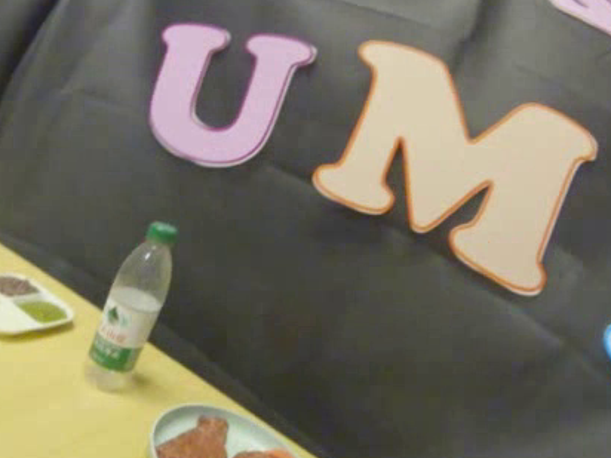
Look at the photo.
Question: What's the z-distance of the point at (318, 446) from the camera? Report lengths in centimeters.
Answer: 70.8

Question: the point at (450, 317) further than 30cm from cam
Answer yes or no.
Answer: yes

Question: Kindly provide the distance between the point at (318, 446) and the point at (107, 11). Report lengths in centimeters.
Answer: 101.0

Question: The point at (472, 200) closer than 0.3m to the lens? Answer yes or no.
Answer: no

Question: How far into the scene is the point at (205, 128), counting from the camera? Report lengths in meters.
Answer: 0.790

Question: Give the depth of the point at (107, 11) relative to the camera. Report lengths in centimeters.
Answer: 86.0

